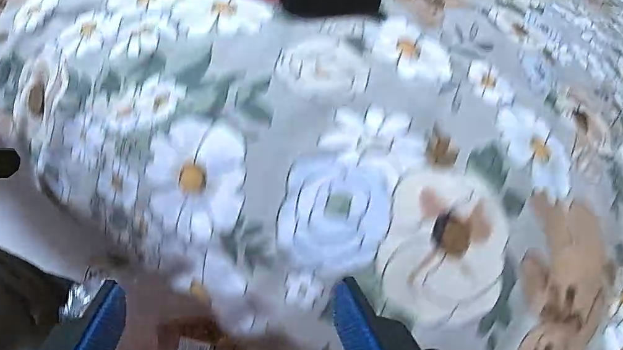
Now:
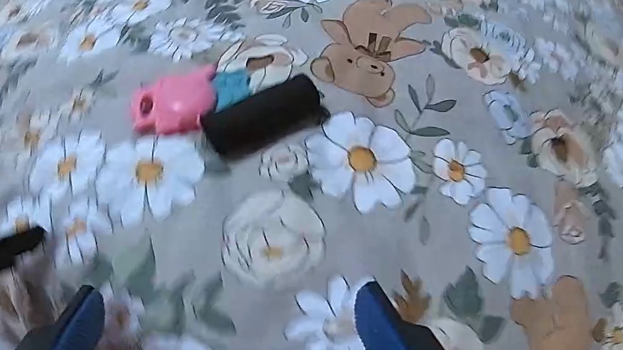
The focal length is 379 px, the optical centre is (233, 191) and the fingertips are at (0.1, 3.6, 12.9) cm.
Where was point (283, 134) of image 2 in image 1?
[346, 14]
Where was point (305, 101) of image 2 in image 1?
out of view
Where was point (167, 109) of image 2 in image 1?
out of view
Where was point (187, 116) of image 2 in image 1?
out of view
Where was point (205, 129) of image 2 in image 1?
out of view
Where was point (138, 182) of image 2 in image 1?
[212, 13]
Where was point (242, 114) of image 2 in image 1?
out of view
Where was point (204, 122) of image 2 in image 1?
out of view
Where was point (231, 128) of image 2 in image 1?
out of view
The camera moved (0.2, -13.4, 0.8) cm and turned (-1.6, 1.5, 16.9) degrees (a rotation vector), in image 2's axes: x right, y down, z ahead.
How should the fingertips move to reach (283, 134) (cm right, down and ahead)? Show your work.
Same point in image 1: (346, 14)
Lens distortion: too large to triangulate
Depth by eye ≈ 27.4 cm
Right of the camera = (x - centre x) · depth / focal length = (283 - 233) · 27.4 / 379 = 3.6 cm
Down from the camera = (y - centre y) · depth / focal length = (134 - 191) · 27.4 / 379 = -4.1 cm
Offset = (right, down, depth) - fingertips = (3.6, -4.1, 27.4) - (0.1, 3.6, 12.9) = (3.5, -7.7, 14.5) cm
Is that point where the fingertips would close? no
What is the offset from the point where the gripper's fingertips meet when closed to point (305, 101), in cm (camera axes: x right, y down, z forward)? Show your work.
Same point in image 1: out of view, so can't triangulate
Depth by eye ≈ 26.5 cm
Right of the camera ≈ 5.2 cm
Down from the camera ≈ -6.5 cm
Offset = (right, down, depth) - fingertips = (5.2, -6.5, 26.5) - (0.1, 3.6, 12.9) = (5.1, -10.1, 13.6) cm
Is that point where the fingertips would close? no
